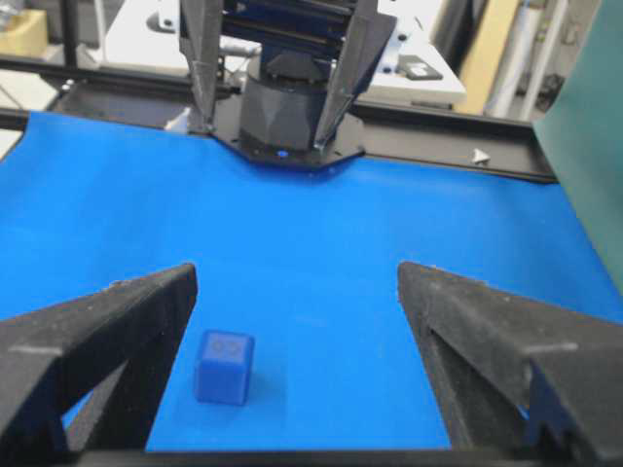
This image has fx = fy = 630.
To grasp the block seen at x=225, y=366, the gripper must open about 3.7 centimeters.
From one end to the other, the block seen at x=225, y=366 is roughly 5.5 centimeters.
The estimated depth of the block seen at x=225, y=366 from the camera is 44.6 centimeters.
